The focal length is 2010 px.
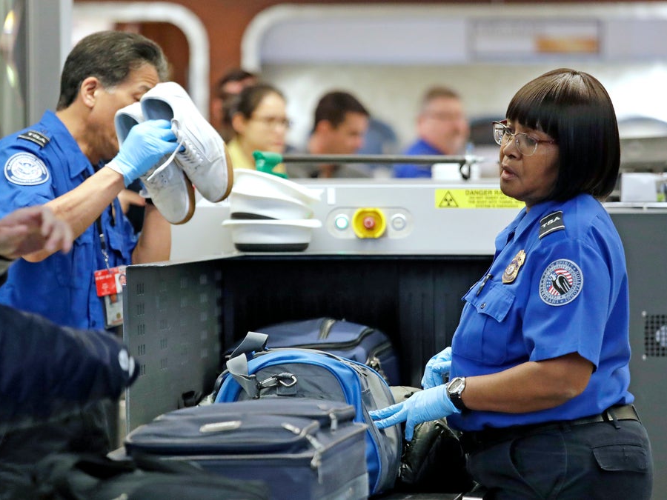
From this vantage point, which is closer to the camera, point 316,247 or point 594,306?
point 594,306

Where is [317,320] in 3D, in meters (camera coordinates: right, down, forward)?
(-0.04, 0.18, 5.25)

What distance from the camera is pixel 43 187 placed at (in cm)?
458

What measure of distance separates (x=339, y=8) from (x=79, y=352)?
43.7 feet

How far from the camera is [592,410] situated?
360 cm

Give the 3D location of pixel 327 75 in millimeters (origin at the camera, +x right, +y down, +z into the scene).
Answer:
(-50, -1394, 16047)

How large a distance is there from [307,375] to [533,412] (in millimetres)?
842

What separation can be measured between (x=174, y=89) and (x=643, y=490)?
64.7 inches

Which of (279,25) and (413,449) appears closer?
(413,449)

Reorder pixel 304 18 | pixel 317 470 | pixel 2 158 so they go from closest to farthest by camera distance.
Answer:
pixel 317 470 → pixel 2 158 → pixel 304 18

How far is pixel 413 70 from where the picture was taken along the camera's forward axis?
52.9 feet

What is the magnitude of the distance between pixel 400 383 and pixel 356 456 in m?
1.98

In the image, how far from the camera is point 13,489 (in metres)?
2.86

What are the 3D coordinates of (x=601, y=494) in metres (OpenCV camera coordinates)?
(0.47, 0.43, 3.54)

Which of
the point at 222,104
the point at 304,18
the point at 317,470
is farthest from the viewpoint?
the point at 304,18

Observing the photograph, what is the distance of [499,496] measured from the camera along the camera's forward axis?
3.75m

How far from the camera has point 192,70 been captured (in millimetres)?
16223

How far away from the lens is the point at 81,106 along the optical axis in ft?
16.2

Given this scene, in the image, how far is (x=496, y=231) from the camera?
5.35 meters

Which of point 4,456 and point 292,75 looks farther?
point 292,75

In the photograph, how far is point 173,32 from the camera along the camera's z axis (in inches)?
679

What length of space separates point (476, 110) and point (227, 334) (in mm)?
10685

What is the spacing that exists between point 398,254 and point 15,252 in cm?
237
